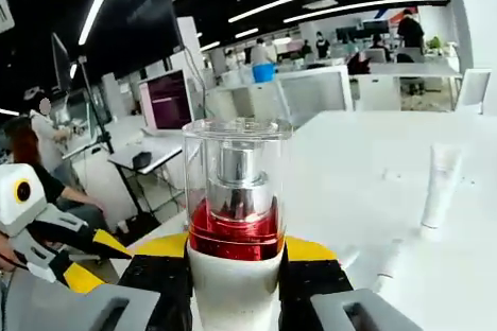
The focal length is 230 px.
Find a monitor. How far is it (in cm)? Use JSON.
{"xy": [164, 96], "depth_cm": 80.9}
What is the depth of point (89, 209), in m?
1.190
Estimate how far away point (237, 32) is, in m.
5.363
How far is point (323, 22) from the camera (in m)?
4.745
